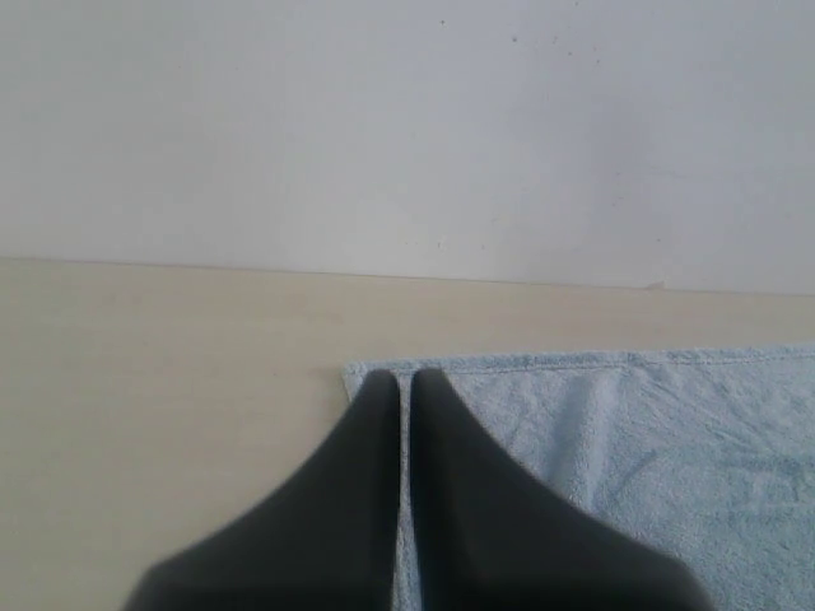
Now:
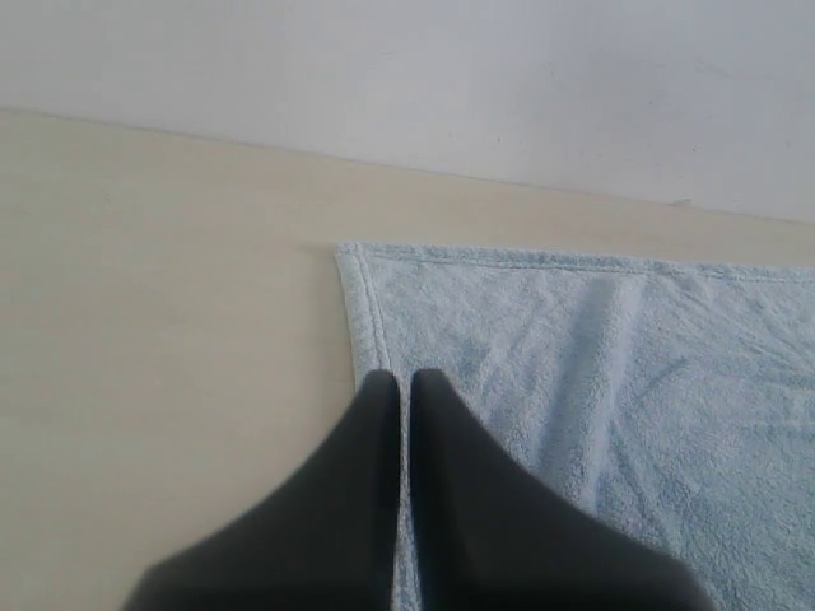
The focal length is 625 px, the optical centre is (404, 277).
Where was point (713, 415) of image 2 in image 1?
[680, 506]
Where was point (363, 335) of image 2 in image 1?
hidden
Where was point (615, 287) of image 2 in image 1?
[592, 384]
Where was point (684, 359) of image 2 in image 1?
[654, 452]
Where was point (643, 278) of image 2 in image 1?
[618, 371]
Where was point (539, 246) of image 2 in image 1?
[523, 347]
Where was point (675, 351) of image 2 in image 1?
[646, 445]
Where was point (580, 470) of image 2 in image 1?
hidden
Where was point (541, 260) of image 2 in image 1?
[526, 362]
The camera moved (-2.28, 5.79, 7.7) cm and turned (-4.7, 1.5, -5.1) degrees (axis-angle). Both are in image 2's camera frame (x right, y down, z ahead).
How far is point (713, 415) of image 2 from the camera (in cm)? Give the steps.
Same point in image 1: (680, 506)
Lens distortion: small
Without the rotation = (680, 506) rotated by (4.7, -1.5, 5.1) degrees = (635, 469)
Parallax in x = 635 - 713 = -78 px
Pixels from centre = 635 - 404 = 231 px
Depth = (focal length * move right - pixels from centre * move ahead) / parallax = (625 * (-2.28) - 231 * 7.7) / (-78) = (-1425 - 1778.7) / (-78) = -3203.7 / (-78) = 41.1 cm
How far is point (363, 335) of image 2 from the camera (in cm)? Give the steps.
Same point in image 1: hidden, so can't triangulate
Depth ≈ 43.0 cm
